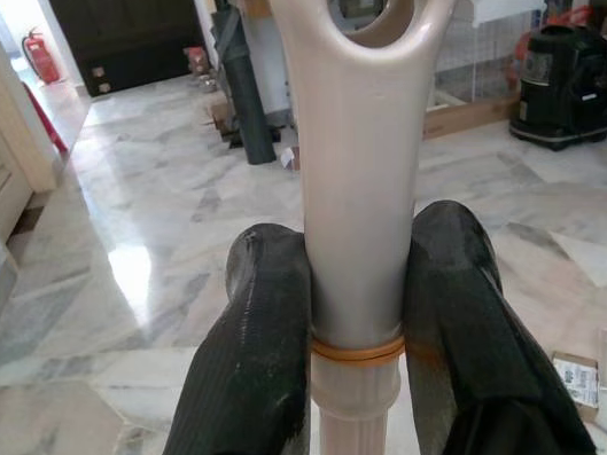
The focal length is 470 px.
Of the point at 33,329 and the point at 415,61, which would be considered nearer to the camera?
the point at 415,61

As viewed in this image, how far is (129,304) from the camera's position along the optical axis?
53.90 inches

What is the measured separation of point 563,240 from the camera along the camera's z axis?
1.259 m

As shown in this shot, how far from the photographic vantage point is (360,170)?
72 mm

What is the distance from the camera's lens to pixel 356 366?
0.094m

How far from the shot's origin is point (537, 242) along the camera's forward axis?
1269mm

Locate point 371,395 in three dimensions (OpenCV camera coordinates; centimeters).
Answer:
(1.5, 3.7, 10.1)

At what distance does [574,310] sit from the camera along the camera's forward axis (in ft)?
3.458

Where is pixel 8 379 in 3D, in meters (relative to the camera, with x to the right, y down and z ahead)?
(-0.741, 0.384, 1.202)

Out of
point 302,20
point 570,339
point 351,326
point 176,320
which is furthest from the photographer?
point 176,320

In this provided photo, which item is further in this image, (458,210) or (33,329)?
(33,329)

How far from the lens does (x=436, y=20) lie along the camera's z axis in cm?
6.9

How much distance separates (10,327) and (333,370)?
1561 millimetres

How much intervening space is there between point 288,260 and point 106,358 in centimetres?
126.6

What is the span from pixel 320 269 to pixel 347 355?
0.020 metres

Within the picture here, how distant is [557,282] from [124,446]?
3.473 ft

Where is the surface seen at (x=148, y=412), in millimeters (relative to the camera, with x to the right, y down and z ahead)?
(-339, 405, 1038)

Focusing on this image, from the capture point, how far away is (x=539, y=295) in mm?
1108

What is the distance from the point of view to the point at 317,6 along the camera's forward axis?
63 mm

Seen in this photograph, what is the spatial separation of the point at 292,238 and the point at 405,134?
1.22 inches

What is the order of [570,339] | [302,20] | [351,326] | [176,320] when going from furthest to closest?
[176,320] → [570,339] → [351,326] → [302,20]

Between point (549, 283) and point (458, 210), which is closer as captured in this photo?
point (458, 210)

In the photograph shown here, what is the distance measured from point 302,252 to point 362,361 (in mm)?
26
